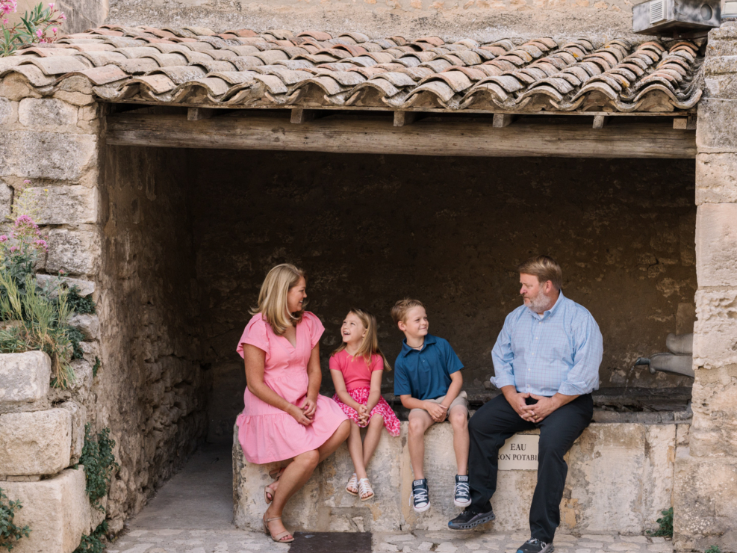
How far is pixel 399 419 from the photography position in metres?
4.90

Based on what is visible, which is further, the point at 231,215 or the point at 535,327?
the point at 231,215

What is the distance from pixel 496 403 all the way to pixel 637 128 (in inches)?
66.3

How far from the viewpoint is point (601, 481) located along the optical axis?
4.62 meters

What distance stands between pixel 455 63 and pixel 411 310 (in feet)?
4.92

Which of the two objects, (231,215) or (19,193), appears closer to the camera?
(19,193)

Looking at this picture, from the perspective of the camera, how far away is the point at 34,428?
3.84 meters

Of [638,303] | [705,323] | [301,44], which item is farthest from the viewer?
[638,303]

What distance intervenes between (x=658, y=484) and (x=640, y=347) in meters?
2.50

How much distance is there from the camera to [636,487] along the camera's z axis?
182 inches

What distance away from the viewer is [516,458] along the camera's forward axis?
465 cm

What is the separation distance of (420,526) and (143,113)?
2.74m

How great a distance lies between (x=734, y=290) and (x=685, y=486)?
1035mm

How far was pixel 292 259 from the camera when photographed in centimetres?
716

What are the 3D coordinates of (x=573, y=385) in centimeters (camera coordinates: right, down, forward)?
(109, 57, 444)

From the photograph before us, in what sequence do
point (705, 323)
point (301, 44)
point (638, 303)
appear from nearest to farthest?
point (705, 323), point (301, 44), point (638, 303)

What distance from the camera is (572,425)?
442 cm

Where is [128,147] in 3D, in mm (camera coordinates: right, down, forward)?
(-1433, -768, 5195)

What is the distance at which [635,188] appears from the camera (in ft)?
22.8

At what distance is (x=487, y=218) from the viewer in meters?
7.08

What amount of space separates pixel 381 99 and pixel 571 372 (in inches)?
68.1

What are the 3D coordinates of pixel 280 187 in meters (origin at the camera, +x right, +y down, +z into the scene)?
(-0.73, -0.73, 7.13)

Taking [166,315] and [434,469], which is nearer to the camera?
[434,469]
